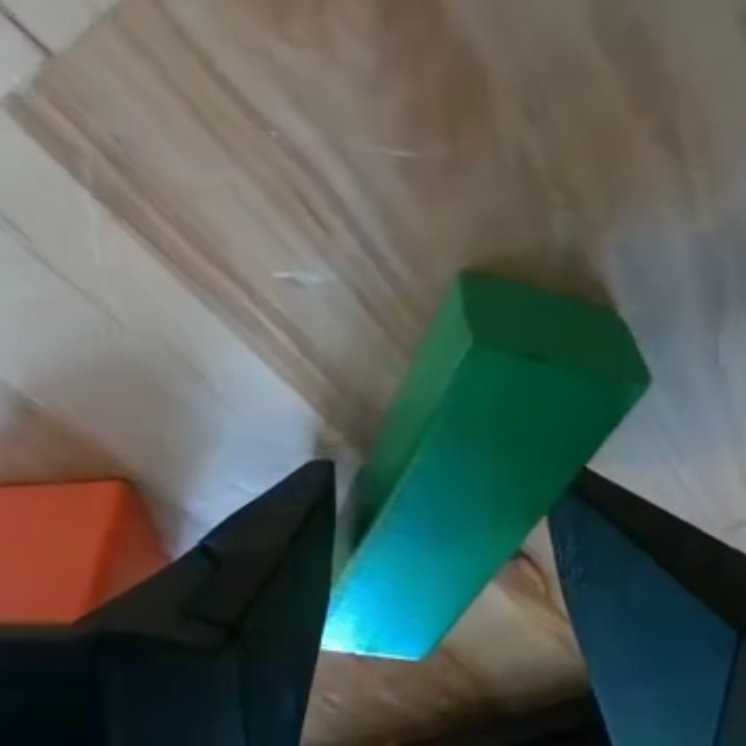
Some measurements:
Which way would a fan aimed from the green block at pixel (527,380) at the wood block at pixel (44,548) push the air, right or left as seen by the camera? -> left
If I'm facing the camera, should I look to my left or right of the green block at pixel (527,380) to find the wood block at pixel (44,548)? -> right
